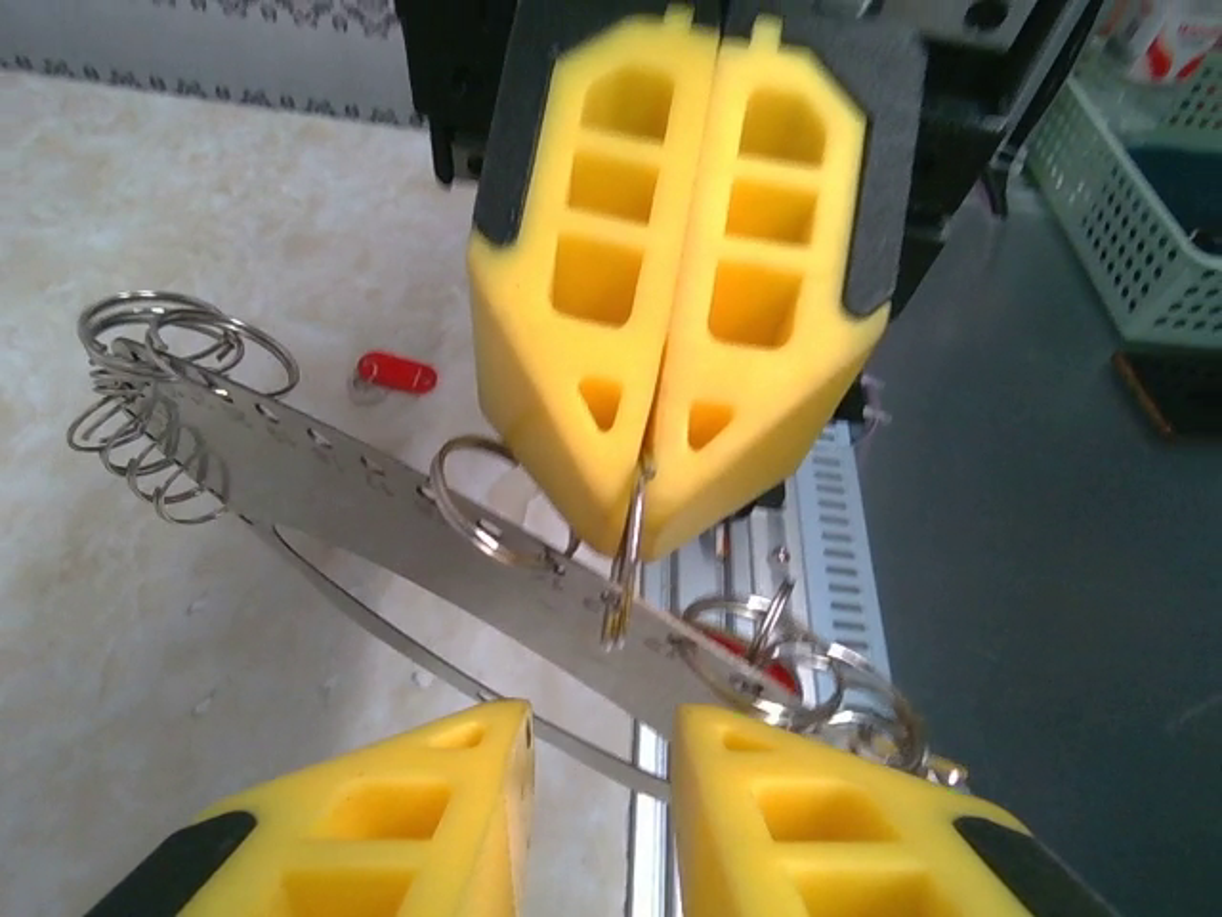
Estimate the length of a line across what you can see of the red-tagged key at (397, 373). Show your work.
True size: about 5.0 cm
Edges: (357, 363), (436, 384)
Size in the image = sqrt((436 - 357)^2 + (384 - 363)^2) = 82 px
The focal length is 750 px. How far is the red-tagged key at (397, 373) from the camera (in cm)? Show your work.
Distance from the camera = focal length * true size / size in the image = 750 * 5.0 / 82 = 45.7 cm
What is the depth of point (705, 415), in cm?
8.7
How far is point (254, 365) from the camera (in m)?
0.454
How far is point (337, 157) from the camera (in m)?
0.590
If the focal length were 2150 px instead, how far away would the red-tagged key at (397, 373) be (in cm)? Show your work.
Distance from the camera = focal length * true size / size in the image = 2150 * 5.0 / 82 = 131.1 cm
